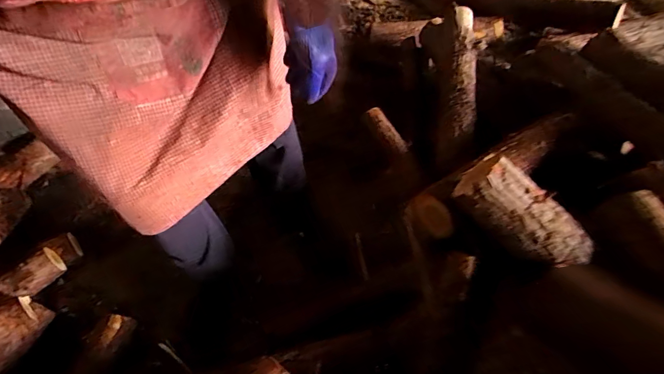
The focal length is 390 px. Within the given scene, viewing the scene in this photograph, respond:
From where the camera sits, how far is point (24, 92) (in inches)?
17.62

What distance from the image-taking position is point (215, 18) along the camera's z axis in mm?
543

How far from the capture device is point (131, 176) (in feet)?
1.800

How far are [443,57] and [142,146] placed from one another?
108.1 cm

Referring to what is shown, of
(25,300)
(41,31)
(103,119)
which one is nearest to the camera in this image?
(41,31)

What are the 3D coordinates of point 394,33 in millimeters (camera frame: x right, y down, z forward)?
(256, -626, 1581)

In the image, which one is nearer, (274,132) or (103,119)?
(103,119)

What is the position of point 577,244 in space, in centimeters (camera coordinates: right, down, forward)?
(41.8, 9.9, 67.1)

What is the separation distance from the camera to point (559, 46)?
1278mm

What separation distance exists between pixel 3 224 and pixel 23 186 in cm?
16.3

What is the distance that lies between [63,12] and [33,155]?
3.451ft

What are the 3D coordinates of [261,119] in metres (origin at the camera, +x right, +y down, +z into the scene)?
(-0.129, -0.125, 0.708)

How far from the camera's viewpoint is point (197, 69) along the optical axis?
561mm

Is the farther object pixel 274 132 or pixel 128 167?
pixel 274 132

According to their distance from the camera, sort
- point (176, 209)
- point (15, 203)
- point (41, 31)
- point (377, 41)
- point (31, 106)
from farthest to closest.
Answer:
point (377, 41)
point (15, 203)
point (176, 209)
point (31, 106)
point (41, 31)

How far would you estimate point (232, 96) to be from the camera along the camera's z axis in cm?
58.9

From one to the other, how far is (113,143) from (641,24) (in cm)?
182.0

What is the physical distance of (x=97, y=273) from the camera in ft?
3.338

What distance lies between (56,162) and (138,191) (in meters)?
0.899

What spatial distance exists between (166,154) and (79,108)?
0.128 meters

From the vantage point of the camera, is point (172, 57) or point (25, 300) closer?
point (172, 57)

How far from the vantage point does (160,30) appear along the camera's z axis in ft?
1.705

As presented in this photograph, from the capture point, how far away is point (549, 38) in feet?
4.517
